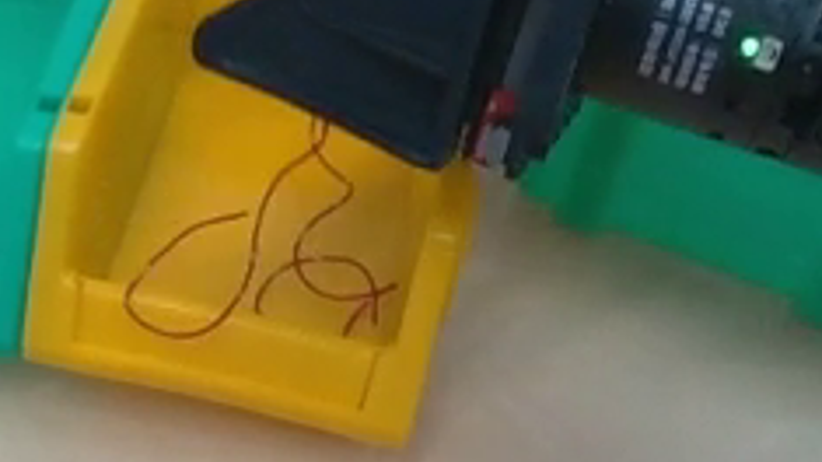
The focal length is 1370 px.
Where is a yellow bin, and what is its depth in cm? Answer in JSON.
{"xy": [239, 257], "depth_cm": 47.0}
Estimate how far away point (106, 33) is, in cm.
41.6
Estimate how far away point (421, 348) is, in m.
0.398
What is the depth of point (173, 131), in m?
0.498
